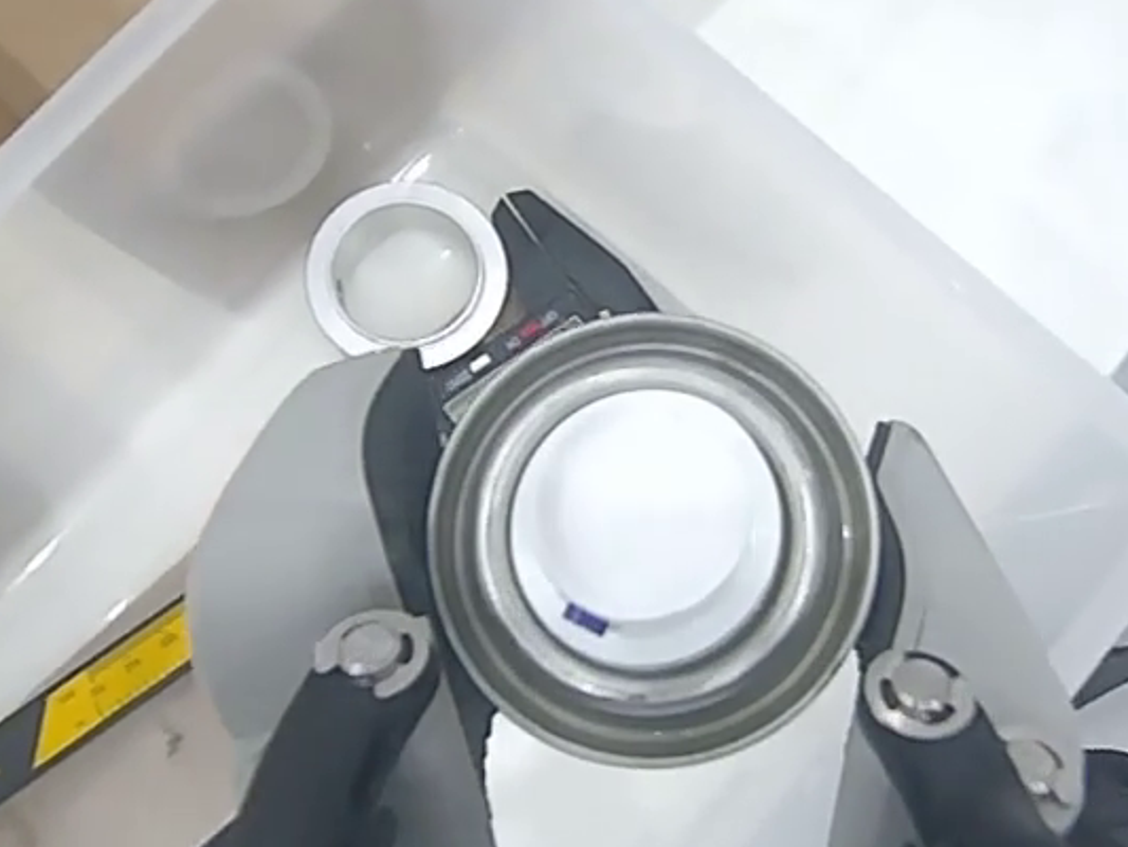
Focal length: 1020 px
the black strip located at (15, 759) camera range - 235 mm
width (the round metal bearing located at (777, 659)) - 50 mm
